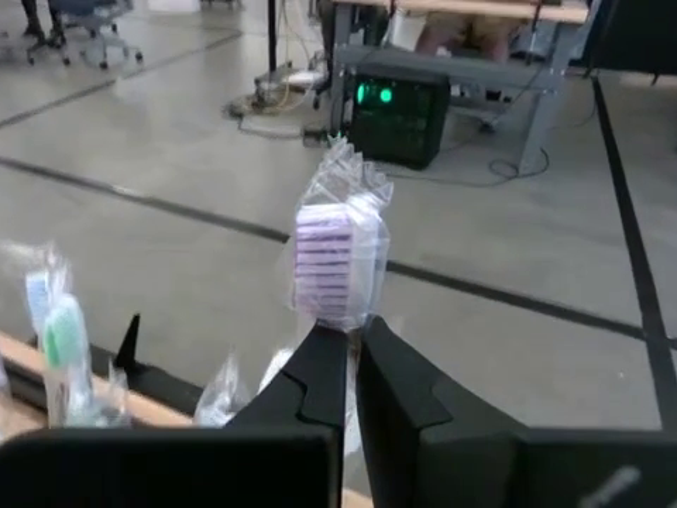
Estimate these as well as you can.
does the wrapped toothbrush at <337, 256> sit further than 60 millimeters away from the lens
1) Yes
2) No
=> 1) Yes
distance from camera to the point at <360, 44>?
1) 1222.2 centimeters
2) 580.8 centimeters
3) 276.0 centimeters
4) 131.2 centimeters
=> 3) 276.0 centimeters
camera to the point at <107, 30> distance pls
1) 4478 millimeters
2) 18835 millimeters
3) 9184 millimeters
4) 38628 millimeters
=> 1) 4478 millimeters
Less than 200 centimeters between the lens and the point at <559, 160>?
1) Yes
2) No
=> 2) No
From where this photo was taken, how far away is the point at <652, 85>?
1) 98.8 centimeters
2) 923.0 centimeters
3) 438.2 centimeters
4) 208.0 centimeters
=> 3) 438.2 centimeters
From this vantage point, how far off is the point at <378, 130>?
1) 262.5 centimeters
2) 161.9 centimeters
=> 1) 262.5 centimeters
